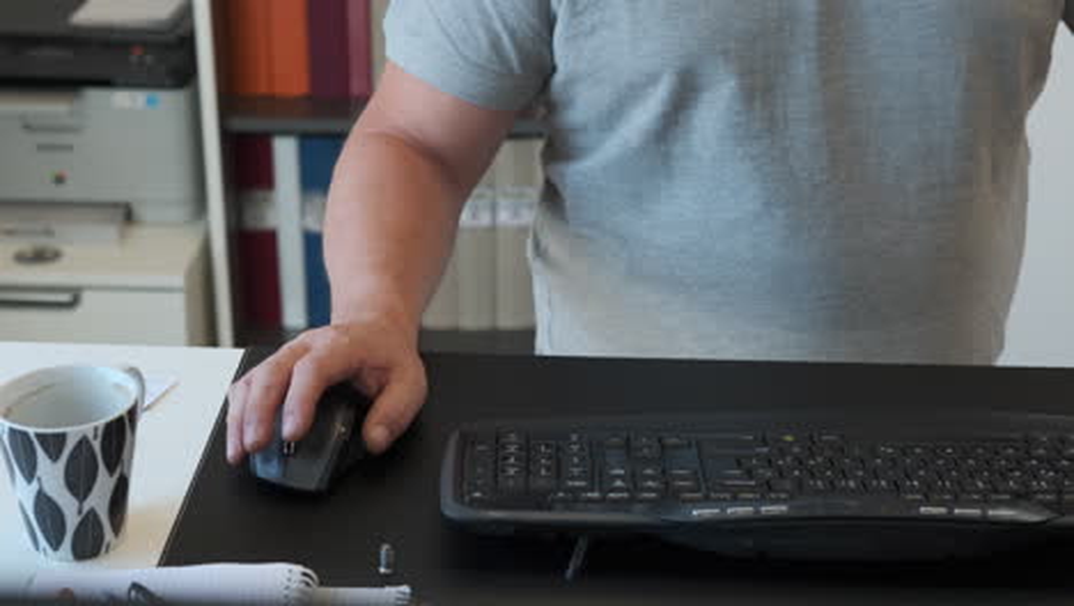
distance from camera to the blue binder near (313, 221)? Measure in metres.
approx. 3.43 m

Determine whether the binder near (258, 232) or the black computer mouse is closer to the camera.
the black computer mouse

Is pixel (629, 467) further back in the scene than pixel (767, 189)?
no

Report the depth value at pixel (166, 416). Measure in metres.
approx. 1.94 m

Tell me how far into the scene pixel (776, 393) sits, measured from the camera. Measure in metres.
approx. 1.93 m

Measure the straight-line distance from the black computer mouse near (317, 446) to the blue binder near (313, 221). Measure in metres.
approx. 1.67 m

